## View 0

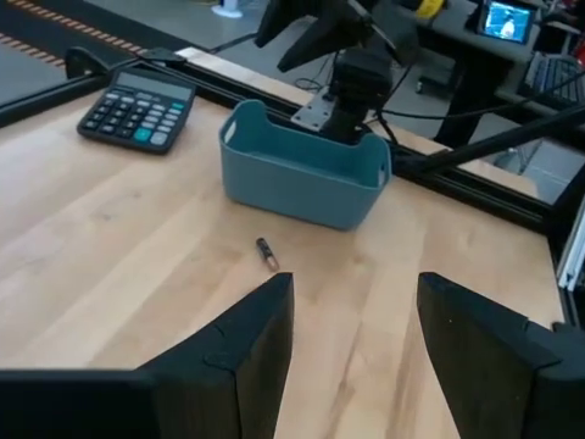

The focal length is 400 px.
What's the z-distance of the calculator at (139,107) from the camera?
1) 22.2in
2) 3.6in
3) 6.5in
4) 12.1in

1)

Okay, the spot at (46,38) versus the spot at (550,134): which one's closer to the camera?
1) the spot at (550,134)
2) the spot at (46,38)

1)

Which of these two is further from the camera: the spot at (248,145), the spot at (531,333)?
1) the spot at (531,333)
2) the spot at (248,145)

2)

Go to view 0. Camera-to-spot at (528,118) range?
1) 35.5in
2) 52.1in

1)

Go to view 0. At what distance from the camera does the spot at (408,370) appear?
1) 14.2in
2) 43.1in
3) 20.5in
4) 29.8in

1)

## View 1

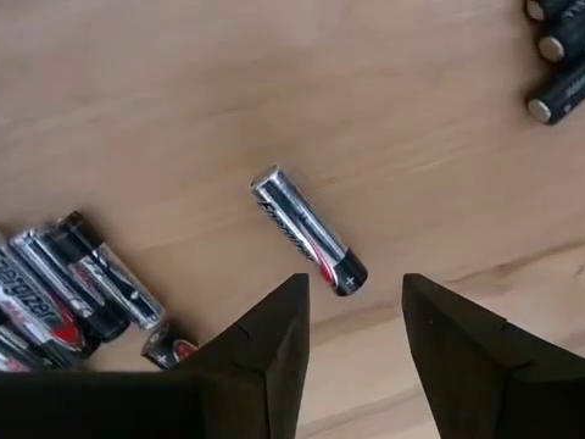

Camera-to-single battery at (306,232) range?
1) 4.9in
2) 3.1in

1)

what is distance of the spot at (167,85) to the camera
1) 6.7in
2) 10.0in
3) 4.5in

3)

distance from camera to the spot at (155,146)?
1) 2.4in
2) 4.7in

2)

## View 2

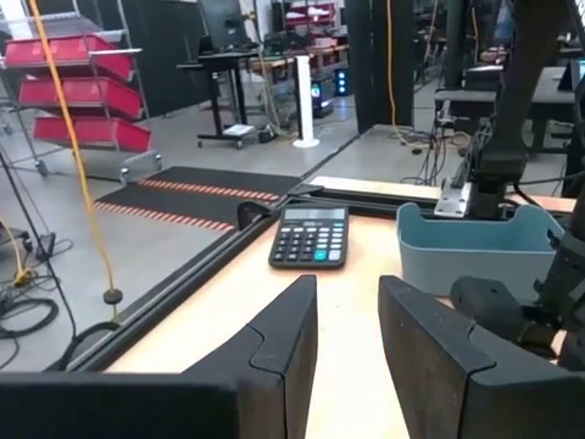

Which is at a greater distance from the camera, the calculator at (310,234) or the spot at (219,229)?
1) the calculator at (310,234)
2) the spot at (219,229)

2)

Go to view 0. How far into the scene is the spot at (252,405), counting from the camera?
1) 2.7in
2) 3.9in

1)

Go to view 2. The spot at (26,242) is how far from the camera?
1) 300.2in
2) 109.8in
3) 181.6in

2)

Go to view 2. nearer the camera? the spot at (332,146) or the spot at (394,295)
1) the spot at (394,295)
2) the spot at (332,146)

1)

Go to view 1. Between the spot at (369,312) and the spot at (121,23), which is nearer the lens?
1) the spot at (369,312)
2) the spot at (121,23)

2)

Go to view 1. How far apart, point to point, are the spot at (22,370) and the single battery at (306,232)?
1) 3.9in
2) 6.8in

1)

